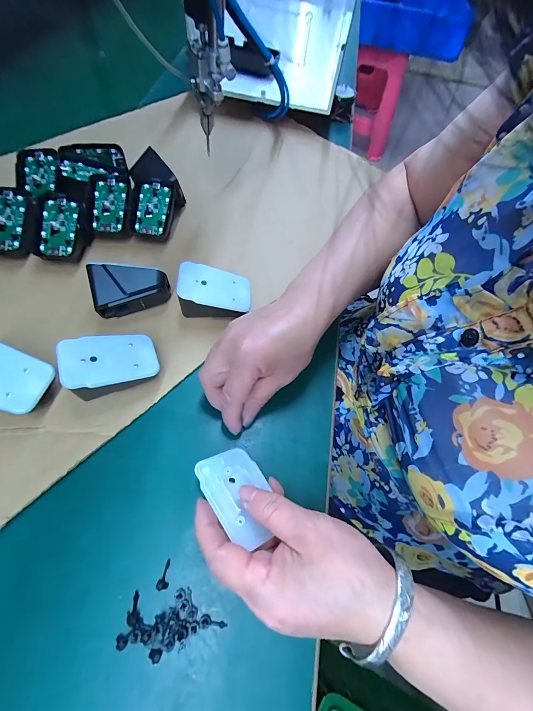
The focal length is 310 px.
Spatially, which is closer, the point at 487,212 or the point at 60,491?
the point at 487,212

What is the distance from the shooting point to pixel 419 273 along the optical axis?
8.37 inches

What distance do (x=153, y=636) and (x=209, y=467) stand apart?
10.4cm

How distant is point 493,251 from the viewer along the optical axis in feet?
0.589

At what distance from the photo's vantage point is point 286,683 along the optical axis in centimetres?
19.7

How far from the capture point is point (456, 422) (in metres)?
0.182

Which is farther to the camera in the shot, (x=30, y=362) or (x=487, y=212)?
(x=30, y=362)

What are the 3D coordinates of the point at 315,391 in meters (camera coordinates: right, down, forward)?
(0.048, 0.035, 0.304)

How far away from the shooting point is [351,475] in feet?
0.986

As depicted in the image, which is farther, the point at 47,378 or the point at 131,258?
the point at 131,258

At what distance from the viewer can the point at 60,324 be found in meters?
0.299

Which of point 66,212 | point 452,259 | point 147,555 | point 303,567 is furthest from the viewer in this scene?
point 66,212

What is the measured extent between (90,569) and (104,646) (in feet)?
0.143

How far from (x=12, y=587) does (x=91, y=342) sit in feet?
0.551

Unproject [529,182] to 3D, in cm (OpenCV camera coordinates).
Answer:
(13.9, -9.2, 16.5)

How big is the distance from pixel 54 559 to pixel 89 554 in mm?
21

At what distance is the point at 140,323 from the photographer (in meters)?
0.305

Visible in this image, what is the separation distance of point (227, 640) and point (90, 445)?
16.5 centimetres

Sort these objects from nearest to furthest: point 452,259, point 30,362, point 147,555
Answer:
point 452,259 → point 147,555 → point 30,362

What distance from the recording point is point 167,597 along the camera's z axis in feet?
0.684

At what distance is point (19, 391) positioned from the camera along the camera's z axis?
9.19 inches

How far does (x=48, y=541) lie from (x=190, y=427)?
0.120m

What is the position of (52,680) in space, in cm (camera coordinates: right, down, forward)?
(-12.5, 19.0, 18.2)
